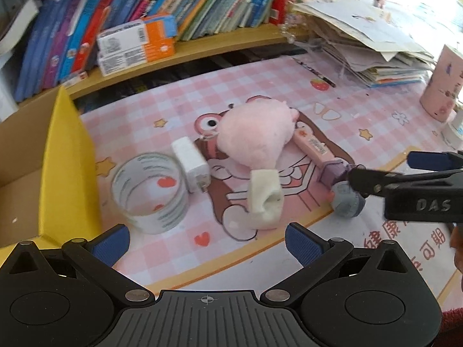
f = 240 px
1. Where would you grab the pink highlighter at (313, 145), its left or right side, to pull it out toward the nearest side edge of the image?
Right.
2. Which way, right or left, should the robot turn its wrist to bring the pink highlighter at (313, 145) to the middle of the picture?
Right.
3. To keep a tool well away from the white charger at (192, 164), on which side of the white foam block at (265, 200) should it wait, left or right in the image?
Right.
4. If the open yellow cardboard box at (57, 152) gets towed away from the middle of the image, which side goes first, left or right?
Left.
